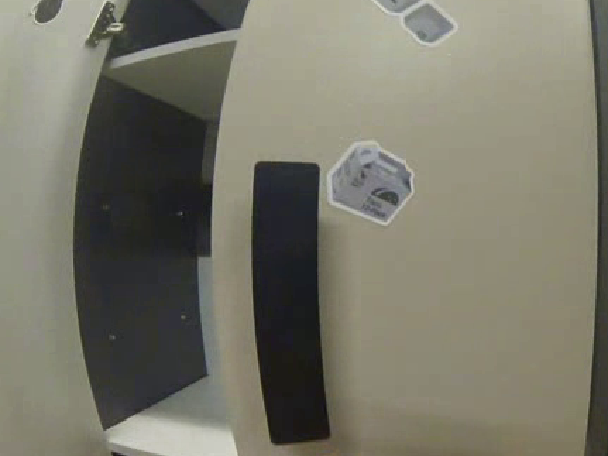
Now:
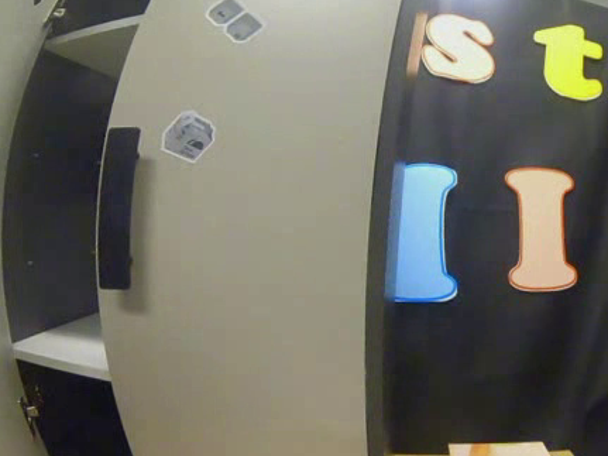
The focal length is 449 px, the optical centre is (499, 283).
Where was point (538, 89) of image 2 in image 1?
out of view
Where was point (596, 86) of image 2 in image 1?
out of view
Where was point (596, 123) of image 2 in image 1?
out of view
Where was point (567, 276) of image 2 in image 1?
out of view
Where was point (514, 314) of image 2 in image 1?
out of view
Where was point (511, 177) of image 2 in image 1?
out of view
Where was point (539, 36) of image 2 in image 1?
out of view
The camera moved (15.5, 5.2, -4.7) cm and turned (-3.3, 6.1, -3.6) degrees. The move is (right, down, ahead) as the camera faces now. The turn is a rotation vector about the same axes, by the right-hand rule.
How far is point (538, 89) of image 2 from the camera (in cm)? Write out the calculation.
Match in image 1: out of view, so can't triangulate
Estimated depth ≈ 100.6 cm
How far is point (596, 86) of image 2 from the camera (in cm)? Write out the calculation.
Match in image 1: out of view, so can't triangulate
Estimated depth ≈ 106.7 cm
